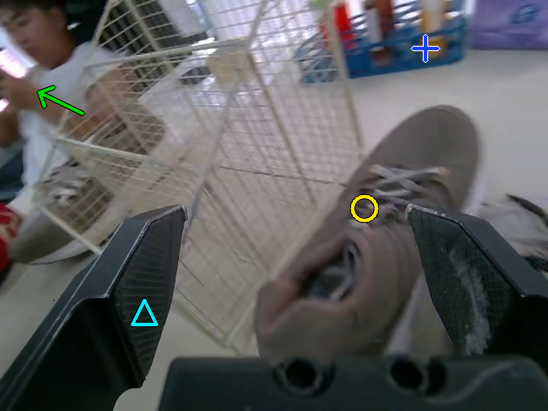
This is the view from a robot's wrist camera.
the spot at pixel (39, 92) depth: 32.1 inches
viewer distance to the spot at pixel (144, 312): 2.8 inches
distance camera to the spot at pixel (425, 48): 16.5 inches
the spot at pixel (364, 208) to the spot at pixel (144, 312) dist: 6.8 inches
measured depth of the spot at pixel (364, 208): 8.6 inches
